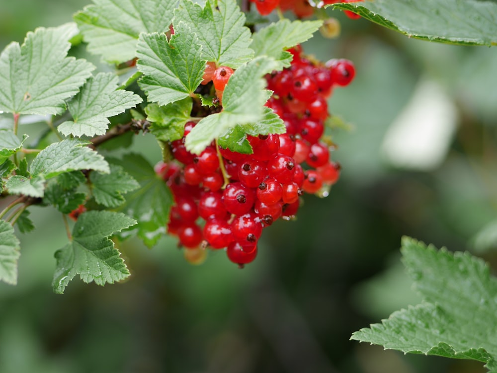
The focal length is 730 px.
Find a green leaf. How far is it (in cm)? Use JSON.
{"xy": [235, 104], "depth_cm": 18.8}
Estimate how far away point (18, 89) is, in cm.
21.8
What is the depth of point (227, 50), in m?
0.207
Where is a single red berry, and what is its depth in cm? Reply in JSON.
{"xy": [238, 198], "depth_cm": 20.7}
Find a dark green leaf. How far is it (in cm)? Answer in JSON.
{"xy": [145, 199], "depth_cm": 23.6}
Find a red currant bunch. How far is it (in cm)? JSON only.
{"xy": [260, 175], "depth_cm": 20.7}
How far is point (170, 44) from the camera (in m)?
0.202
